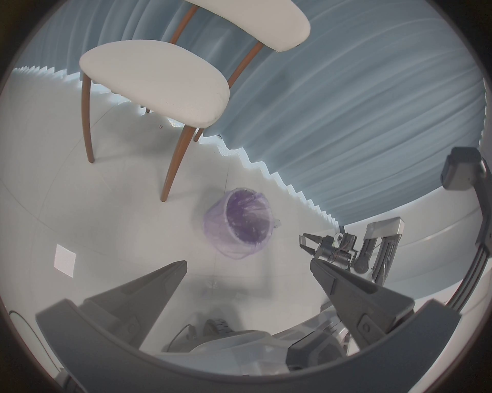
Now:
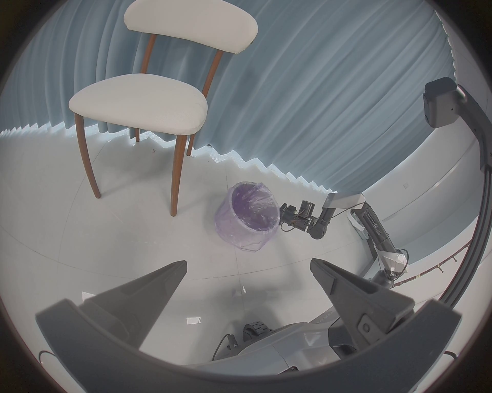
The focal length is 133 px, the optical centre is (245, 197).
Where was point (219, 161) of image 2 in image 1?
[225, 155]
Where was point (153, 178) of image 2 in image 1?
[152, 156]
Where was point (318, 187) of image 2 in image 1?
[314, 207]
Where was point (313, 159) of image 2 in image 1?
[318, 179]
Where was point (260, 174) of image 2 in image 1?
[262, 179]
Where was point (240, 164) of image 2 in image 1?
[245, 164]
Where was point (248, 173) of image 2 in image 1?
[250, 175]
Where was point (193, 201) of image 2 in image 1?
[187, 191]
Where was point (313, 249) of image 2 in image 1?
[293, 267]
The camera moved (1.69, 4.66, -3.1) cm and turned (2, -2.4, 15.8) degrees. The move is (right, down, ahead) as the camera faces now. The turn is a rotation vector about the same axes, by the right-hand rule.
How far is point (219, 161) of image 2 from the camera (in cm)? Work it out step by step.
In image 1: (225, 155)
Lens distortion: small
Without the rotation = (225, 155) rotated by (-2, 2.4, -15.8) degrees = (221, 166)
Shift in y = 166 - 161 = 5 px, too small to triangulate
Depth by eye ≈ 96.7 cm
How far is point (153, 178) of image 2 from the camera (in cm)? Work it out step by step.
In image 1: (152, 156)
Lens distortion: too large to triangulate
Depth by eye ≈ 62.2 cm
